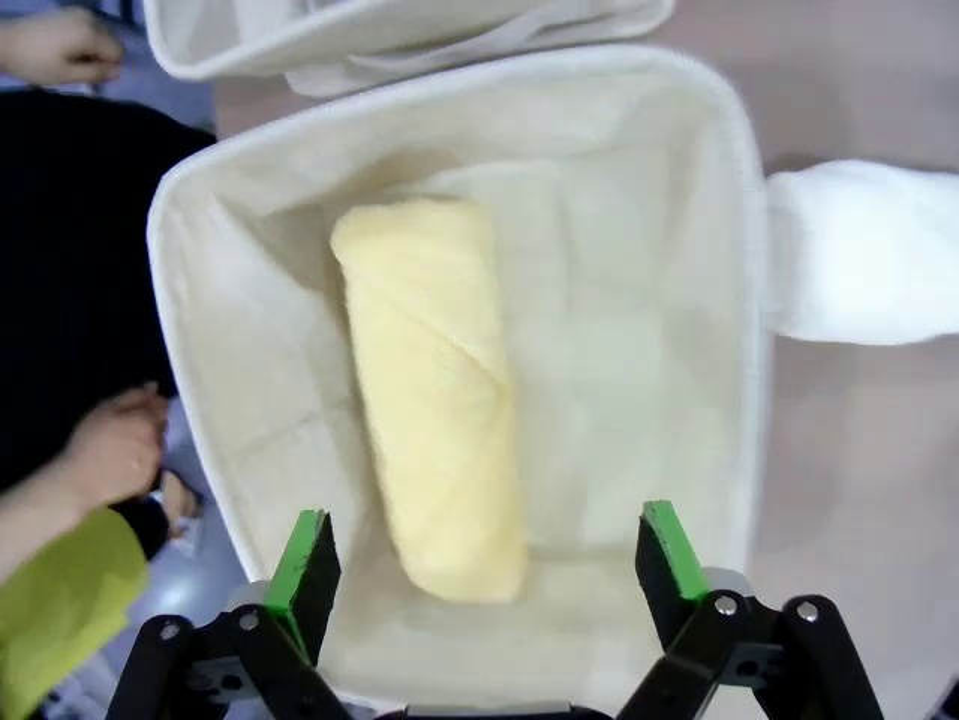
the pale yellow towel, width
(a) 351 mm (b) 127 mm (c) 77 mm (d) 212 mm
c
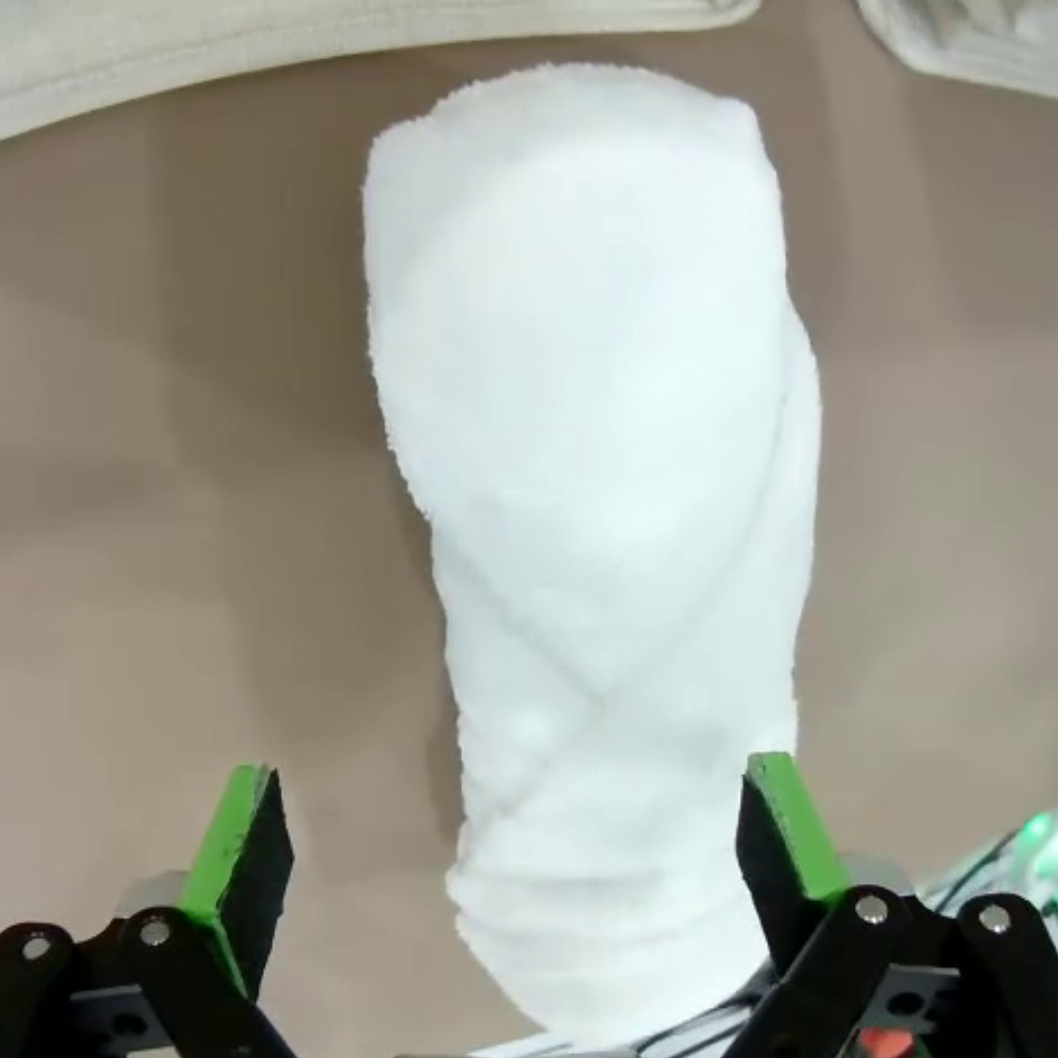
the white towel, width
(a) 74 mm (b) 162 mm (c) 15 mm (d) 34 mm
a
